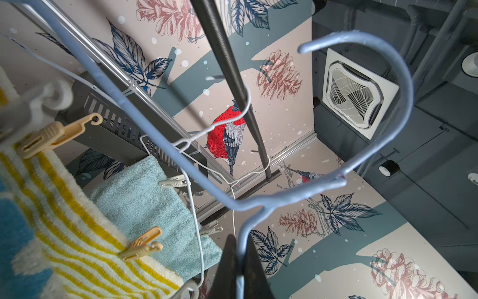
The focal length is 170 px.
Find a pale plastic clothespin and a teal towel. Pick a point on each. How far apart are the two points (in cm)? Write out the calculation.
Pale plastic clothespin: at (176, 182), depth ≈ 34.6 cm
Teal towel: at (140, 206), depth ≈ 36.7 cm
Offset in the image plane ≈ 10.3 cm
Depth offset = 36.7 − 34.6 = 2.1 cm
Straight-line distance = √(offset in the image plane² + depth offset²) = √(10.3² + 2.1²) = 10.5 cm
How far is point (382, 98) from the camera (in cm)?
181.8
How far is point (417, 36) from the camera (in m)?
1.410
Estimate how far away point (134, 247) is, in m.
0.199
